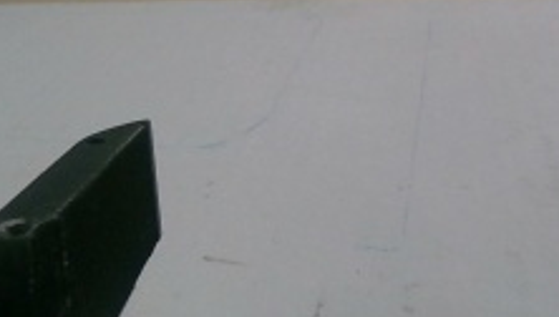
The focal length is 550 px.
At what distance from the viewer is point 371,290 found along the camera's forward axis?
17.1 cm

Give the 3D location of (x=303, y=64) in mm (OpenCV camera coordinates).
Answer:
(14, -54, 309)

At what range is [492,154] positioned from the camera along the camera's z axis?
218 mm

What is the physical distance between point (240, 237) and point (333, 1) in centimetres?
24.3

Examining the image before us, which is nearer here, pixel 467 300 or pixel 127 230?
pixel 127 230

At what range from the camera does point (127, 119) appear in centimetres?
28.4

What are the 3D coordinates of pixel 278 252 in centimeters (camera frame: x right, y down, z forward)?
(0.0, 3.2, 19.1)

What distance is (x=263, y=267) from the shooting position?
0.186 m

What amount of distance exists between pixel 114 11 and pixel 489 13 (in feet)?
0.927

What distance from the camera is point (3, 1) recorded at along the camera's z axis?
1.795ft

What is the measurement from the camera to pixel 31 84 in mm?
336

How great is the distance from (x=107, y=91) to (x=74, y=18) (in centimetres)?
15.0

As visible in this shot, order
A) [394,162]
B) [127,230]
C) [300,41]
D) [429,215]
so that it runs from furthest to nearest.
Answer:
[300,41], [394,162], [429,215], [127,230]

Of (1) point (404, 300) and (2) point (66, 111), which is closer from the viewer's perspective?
(1) point (404, 300)

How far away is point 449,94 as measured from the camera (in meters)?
0.262

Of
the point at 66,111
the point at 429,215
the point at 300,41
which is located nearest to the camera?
the point at 429,215

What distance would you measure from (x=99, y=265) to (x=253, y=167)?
0.153 meters

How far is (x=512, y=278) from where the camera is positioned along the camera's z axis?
0.167 meters

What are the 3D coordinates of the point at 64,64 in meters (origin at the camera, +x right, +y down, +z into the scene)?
(-0.137, -0.061, 0.357)

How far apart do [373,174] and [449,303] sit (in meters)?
0.068

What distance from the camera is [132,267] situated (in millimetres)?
94

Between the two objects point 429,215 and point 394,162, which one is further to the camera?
point 394,162

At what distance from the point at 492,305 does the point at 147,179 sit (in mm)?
112
